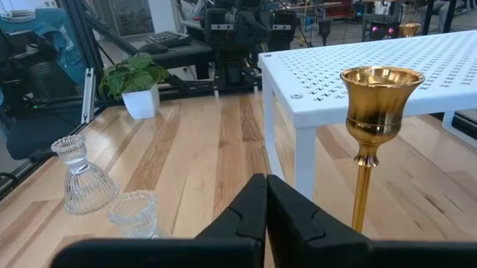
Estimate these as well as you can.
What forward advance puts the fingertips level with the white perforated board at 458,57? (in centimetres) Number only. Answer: 18.8
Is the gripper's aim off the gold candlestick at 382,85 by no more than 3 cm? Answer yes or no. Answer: No.
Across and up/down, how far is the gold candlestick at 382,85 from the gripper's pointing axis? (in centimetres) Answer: right 4.9; up 3.7
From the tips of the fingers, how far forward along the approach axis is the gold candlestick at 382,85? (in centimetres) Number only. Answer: 1.8
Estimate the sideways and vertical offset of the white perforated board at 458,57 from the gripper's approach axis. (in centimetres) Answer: right 21.1; up 4.0
